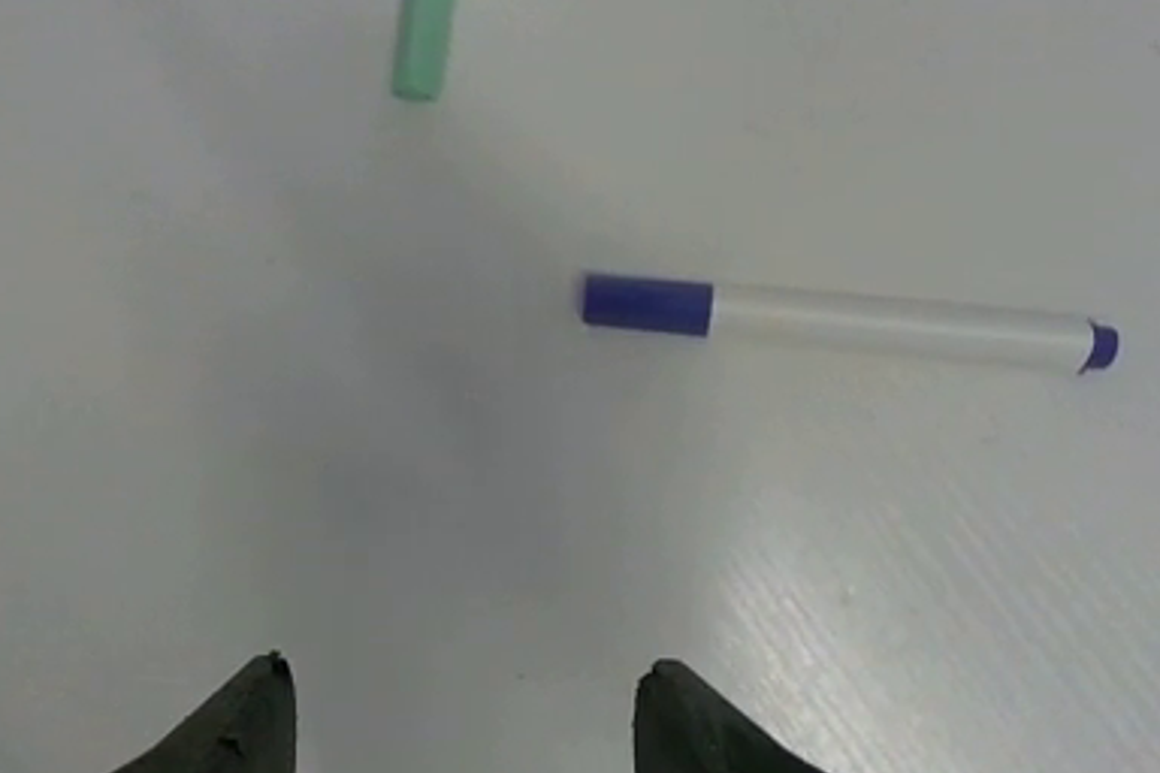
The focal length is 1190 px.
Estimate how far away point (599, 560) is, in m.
0.292
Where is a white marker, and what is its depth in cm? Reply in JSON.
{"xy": [641, 303], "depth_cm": 28.5}
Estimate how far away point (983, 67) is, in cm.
28.1
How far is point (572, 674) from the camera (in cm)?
29.3
